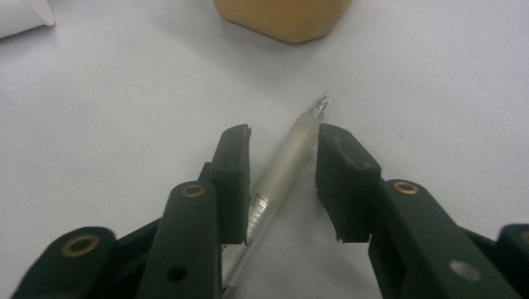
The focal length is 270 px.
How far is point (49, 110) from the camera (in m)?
0.120
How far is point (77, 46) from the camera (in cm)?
13.5
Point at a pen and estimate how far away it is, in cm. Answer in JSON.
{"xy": [280, 175], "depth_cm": 10.0}
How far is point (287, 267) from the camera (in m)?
0.095
